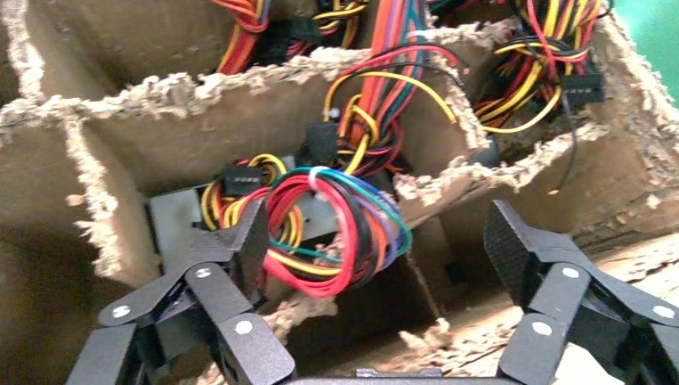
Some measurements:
Operator: Give a pixel on a ragged divider, and its distance along the optical axis in mm.
Robot: (238, 86), 193 millimeters
Operator: Work out how far point (227, 152) is from the camera's viewpoint. Tell me briefly.
Robot: It's about 243 millimeters away.
